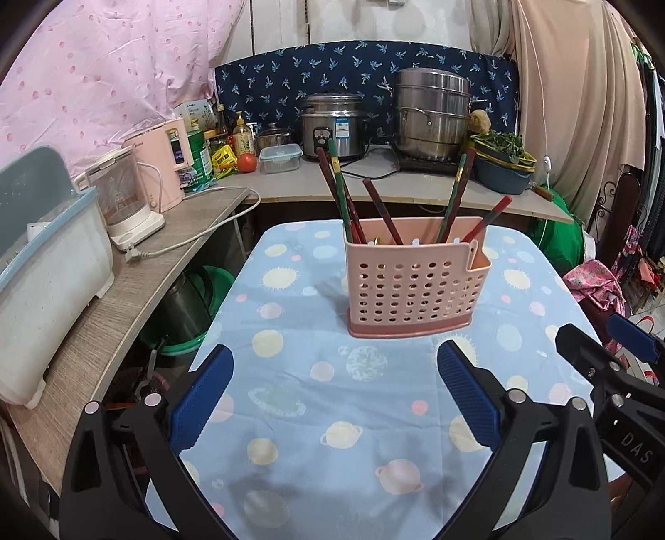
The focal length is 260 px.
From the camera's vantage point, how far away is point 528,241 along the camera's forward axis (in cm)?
51.3

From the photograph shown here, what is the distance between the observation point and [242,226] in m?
0.808

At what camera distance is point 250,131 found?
0.948 m

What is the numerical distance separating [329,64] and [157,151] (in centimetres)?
81.1

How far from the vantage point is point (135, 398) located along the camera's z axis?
445mm

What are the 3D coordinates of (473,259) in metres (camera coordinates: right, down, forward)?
(0.191, -0.013, 0.312)

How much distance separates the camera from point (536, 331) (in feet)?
0.992

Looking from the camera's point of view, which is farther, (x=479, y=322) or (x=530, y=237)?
(x=530, y=237)

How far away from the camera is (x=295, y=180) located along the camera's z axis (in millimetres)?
756

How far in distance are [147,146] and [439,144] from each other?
0.872 metres

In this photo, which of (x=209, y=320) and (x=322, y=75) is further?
(x=322, y=75)

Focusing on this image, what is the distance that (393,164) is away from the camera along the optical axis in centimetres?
86.6

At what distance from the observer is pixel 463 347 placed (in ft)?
1.004

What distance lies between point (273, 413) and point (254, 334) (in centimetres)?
12.8

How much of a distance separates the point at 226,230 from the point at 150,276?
0.364 meters

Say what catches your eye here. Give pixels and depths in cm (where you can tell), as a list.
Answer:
- steel steamer pot (432, 112): 64.4 cm
- pink perforated utensil holder (410, 287): 28.5 cm
- wooden counter (125, 291): 33.6 cm
- white dish rack (46, 299)
- kettle (125, 204): 52.2 cm
- rice cooker (333, 125): 78.8 cm

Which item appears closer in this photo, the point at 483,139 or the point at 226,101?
the point at 483,139

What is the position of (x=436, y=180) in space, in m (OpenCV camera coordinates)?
(0.328, -0.283, 0.735)
